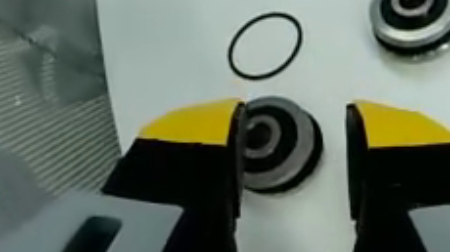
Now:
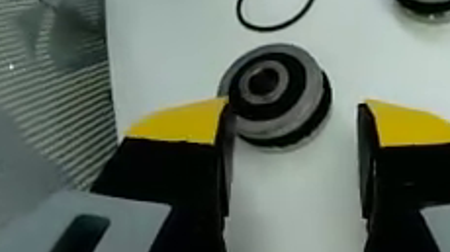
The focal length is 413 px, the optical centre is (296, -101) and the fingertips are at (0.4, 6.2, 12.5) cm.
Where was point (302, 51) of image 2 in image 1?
[292, 104]
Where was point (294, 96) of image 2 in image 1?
[287, 148]
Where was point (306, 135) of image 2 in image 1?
[301, 181]
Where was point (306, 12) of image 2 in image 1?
[294, 58]
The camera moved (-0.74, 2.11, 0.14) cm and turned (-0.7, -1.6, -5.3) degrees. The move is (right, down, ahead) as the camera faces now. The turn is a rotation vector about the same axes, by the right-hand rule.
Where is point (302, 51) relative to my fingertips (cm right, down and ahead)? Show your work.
In image 1: (292, 104)
Lens distortion: too large to triangulate
Depth by eye: about 15.2 cm
Right of the camera: about 0.2 cm
Down from the camera: about 5.9 cm
Offset = (right, down, depth) - fingertips = (0.2, 5.9, 15.2) - (0.4, 6.2, 12.5) = (-0.2, -0.3, 2.7) cm
Between the fingers? no
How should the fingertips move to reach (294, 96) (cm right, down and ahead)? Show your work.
In image 1: (287, 148)
Lens distortion: too large to triangulate
Depth by eye: about 13.4 cm
Right of the camera: about -0.1 cm
Down from the camera: about 7.0 cm
Offset = (right, down, depth) - fingertips = (-0.1, 7.0, 13.4) - (0.4, 6.2, 12.5) = (-0.5, 0.8, 0.9) cm
Between the fingers? maybe
